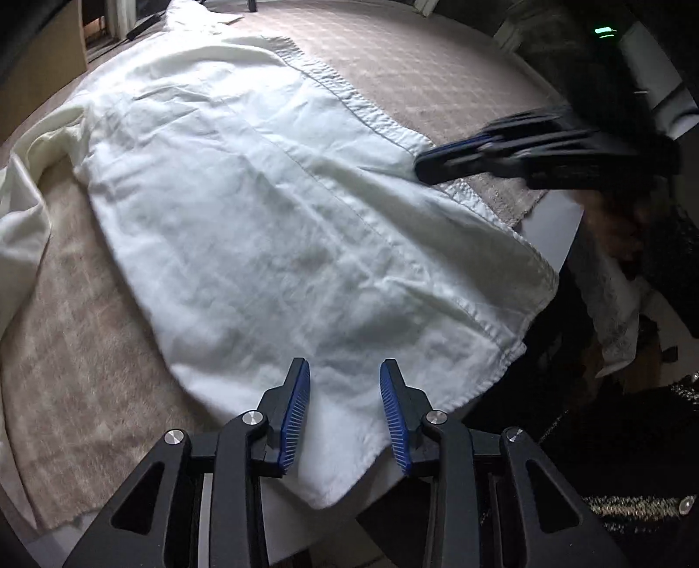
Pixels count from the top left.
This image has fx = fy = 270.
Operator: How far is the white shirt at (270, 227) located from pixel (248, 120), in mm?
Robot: about 104 mm
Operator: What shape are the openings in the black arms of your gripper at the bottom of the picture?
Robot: They are roughly triangular with rounded corners.
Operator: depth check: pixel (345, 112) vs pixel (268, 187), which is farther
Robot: pixel (345, 112)
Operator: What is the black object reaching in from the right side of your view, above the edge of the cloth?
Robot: Another robot gripper
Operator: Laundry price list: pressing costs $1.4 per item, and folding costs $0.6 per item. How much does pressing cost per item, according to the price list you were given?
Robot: $1.4 per item
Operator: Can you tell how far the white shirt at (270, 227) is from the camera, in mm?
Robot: about 135 mm
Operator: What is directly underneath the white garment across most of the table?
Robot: A beige checked cloth is under the white garment.
